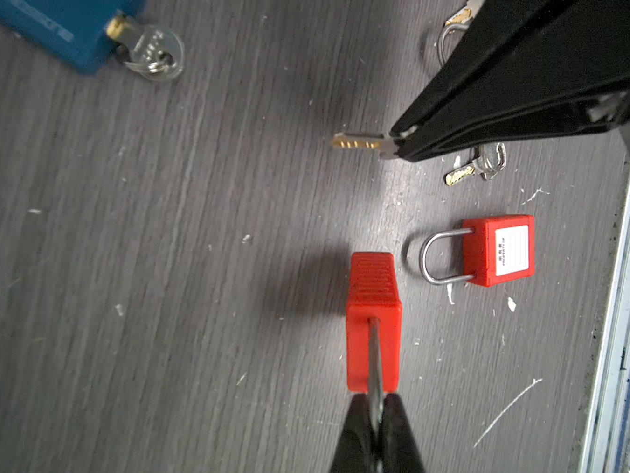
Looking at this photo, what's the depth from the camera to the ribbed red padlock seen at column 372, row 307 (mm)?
110 millimeters
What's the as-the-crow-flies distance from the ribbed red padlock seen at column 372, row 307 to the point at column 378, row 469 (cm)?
4.8 centimeters
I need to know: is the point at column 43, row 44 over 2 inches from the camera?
yes
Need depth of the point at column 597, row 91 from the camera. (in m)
0.066 meters
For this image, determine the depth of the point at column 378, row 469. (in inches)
2.8 inches
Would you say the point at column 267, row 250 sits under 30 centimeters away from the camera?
yes
